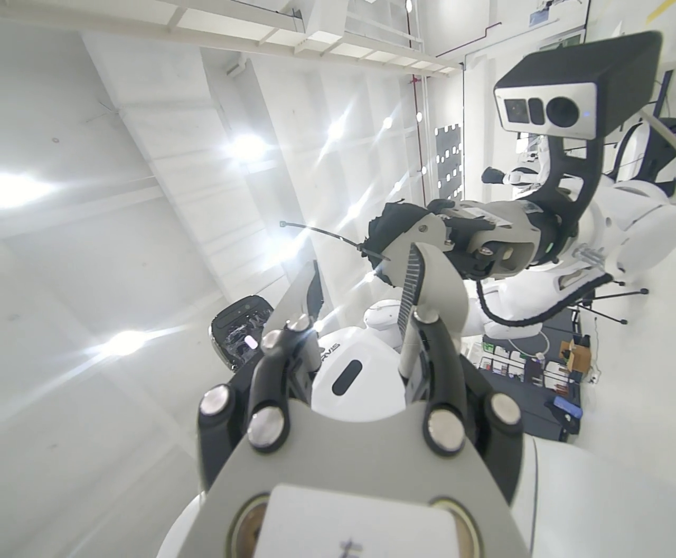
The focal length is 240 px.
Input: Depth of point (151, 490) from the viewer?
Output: Roughly 3.50 m.
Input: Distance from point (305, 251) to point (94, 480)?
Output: Roughly 4.47 m.
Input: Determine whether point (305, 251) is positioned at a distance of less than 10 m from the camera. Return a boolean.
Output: True
